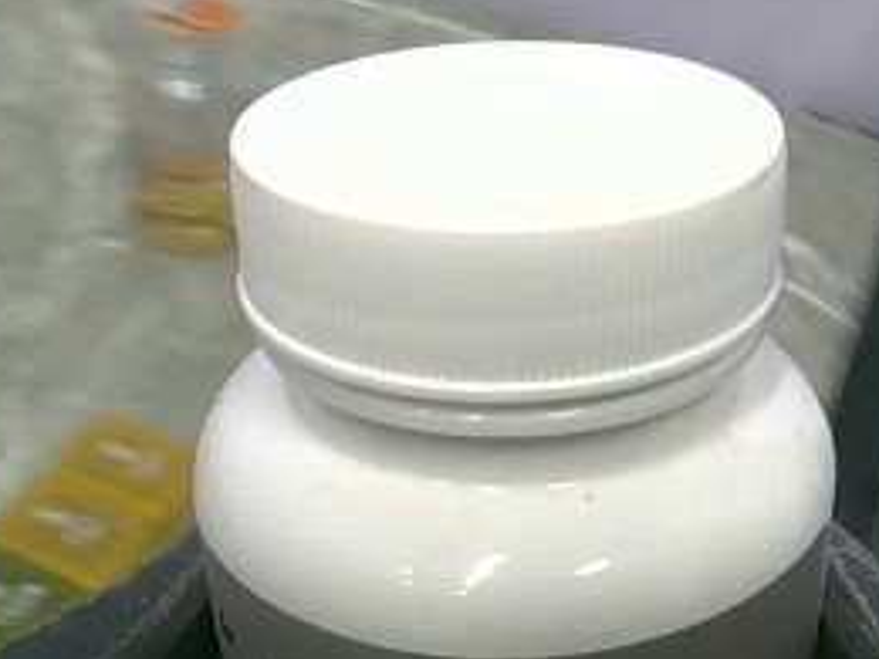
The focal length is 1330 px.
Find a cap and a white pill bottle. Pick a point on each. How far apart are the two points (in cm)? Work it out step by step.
Cap: pixel (502, 221), depth ≈ 7.9 cm
White pill bottle: pixel (515, 464), depth ≈ 8.5 cm
Offset across the image ≈ 1.5 cm
Depth offset = 8.5 − 7.9 = 0.6 cm
Total distance = √(offset across the image² + depth offset²) = √(1.5² + 0.6²) = 1.6 cm
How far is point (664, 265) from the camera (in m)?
0.081
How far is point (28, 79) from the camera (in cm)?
57.5
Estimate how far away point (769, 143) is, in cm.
9.0
